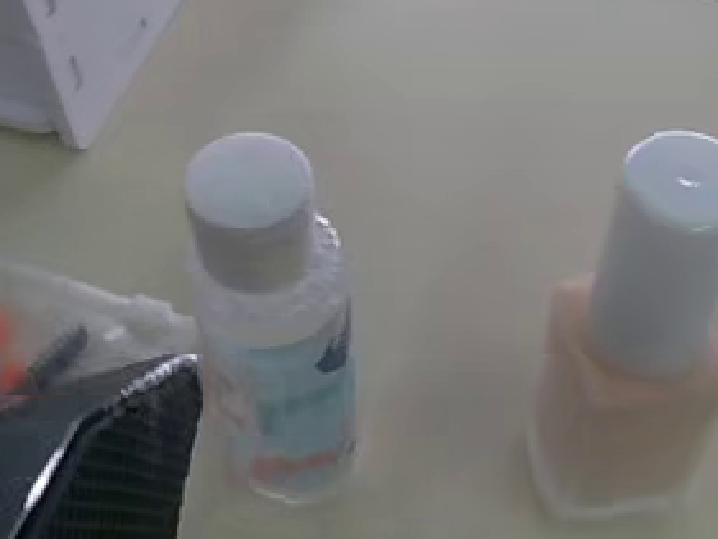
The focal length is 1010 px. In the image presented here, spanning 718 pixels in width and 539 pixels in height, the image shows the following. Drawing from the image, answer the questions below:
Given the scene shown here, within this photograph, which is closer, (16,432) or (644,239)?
(16,432)

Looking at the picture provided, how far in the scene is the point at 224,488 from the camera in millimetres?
246

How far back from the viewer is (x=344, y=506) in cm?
24.2

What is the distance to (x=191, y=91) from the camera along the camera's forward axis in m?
0.337

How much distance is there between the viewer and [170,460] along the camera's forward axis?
94mm

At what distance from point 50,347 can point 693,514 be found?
0.170 m

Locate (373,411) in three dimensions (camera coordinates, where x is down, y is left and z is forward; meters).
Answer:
(0.036, -0.004, 0.257)

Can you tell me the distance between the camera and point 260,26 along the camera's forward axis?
0.355 meters

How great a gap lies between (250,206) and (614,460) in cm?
9.9

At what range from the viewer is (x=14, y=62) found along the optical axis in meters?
0.304

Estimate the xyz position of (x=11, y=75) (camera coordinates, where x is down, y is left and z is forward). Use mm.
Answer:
(-57, 102, 309)

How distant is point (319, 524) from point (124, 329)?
7.8 centimetres

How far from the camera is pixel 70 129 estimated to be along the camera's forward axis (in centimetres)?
31.2

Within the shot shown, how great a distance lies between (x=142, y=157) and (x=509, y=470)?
0.151m

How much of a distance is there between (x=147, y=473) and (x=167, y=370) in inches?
0.45

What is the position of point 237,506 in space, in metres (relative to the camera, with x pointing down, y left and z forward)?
(0.057, 0.029, 0.243)

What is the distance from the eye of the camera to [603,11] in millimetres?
355

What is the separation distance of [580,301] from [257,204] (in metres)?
0.072

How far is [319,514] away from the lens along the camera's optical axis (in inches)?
9.49
